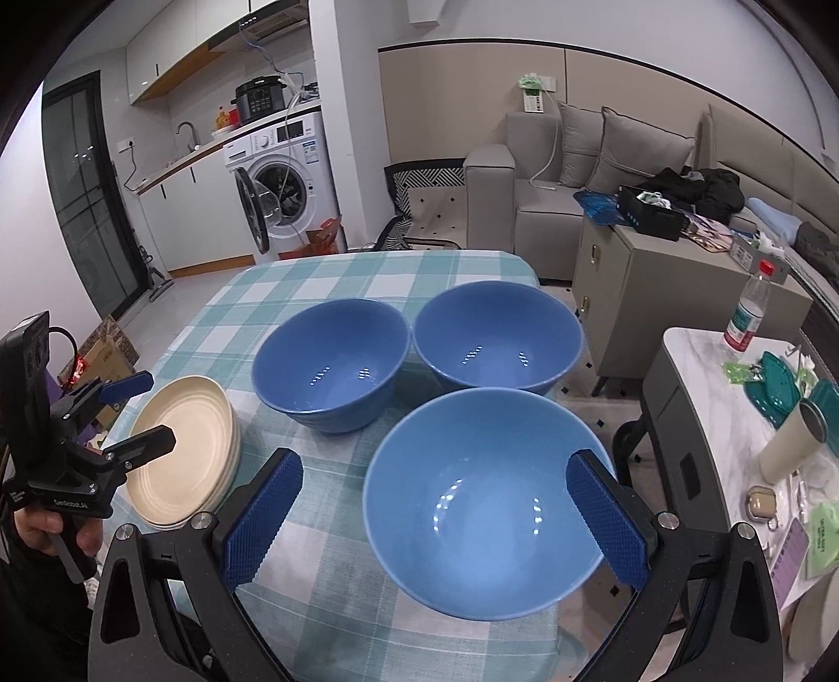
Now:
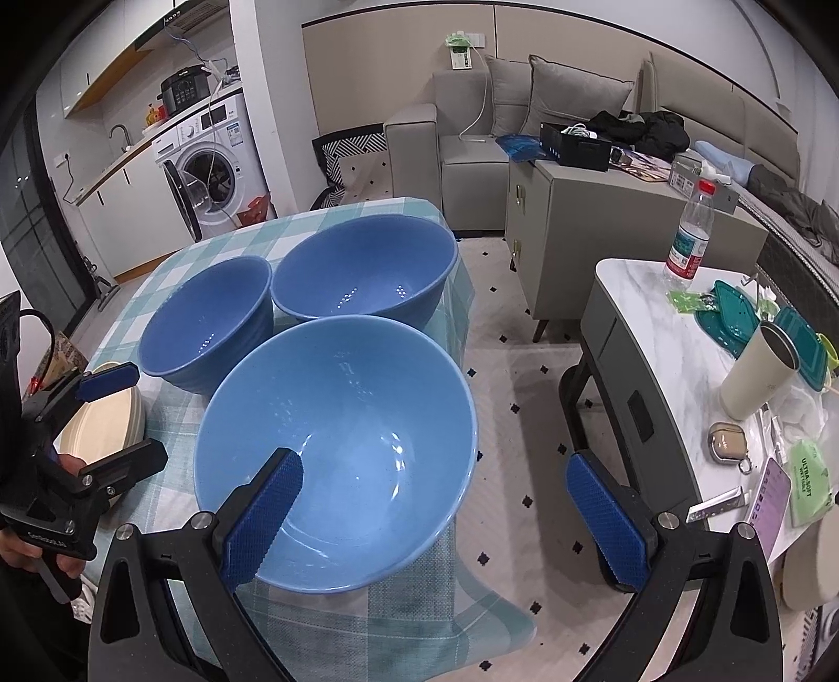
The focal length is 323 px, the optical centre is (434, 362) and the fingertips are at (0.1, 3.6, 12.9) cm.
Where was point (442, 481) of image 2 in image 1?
[576, 549]
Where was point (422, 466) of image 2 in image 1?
[556, 531]
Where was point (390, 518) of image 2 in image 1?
[524, 568]
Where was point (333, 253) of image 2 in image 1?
[463, 313]
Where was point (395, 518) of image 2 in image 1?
[529, 570]
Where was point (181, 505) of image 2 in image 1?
[305, 540]
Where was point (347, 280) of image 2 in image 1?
[472, 338]
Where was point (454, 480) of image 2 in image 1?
[588, 551]
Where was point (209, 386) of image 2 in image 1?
[338, 426]
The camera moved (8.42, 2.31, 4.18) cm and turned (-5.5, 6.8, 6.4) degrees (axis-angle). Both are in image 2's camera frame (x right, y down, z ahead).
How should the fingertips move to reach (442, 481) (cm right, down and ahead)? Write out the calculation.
In image 1: (576, 549)
Lens distortion: too large to triangulate
Depth ≈ 16.3 cm
Right of the camera ≈ 0.4 cm
Down from the camera ≈ 6.3 cm
Offset = (right, down, depth) − fingertips = (0.4, 6.3, 16.3) − (0.1, 3.6, 12.9) = (0.3, 2.7, 3.4) cm
Would closing now pinch that exact spot? no
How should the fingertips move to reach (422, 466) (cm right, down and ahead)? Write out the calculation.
In image 1: (556, 531)
Lens distortion: too large to triangulate
Depth ≈ 19.0 cm
Right of the camera ≈ -0.8 cm
Down from the camera ≈ 6.3 cm
Offset = (right, down, depth) − fingertips = (-0.8, 6.3, 19.0) − (0.1, 3.6, 12.9) = (-0.9, 2.7, 6.1) cm
Would closing now pinch that exact spot? no
